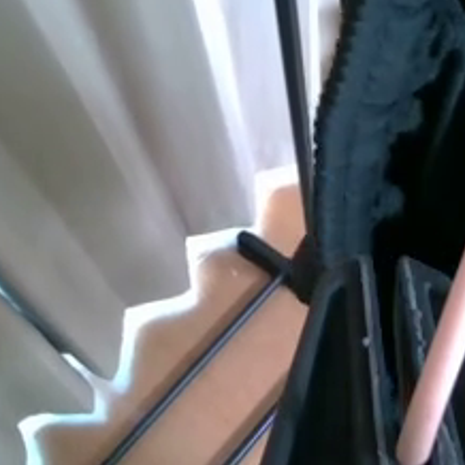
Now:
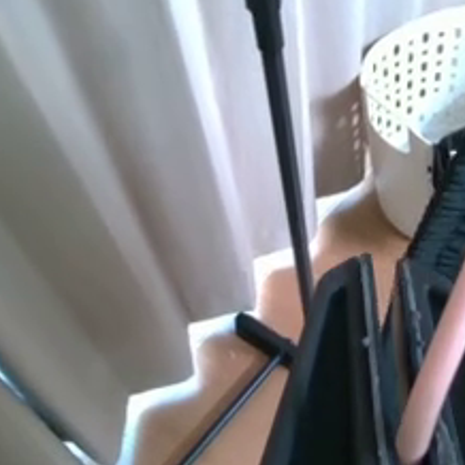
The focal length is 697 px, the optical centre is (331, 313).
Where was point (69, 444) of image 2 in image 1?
[67, 356]
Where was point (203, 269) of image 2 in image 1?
[203, 184]
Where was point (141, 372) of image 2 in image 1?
[138, 286]
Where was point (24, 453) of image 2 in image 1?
[22, 364]
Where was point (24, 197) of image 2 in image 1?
[16, 102]
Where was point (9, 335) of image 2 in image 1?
[3, 247]
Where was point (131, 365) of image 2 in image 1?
[128, 280]
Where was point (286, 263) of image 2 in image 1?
[290, 180]
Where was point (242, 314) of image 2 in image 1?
[243, 232]
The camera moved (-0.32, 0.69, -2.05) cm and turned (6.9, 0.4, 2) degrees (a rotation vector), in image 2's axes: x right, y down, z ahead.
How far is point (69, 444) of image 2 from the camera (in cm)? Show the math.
Match in image 1: (67, 356)
Lens distortion: small
With the camera's turn undone = (67, 356) rotated by (-6.9, -0.4, -2) degrees = (60, 451)
Shift in x = 60 - 69 = -9 px, too small to triangulate
Depth by eye: about 112.8 cm
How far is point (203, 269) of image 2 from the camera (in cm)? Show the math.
Match in image 1: (203, 184)
Lens distortion: small
With the camera's turn undone = (203, 184) rotated by (-6.9, -0.4, -2) degrees = (197, 274)
Shift in x = 197 - 203 = -6 px, too small to triangulate
Depth by eye: about 120.6 cm
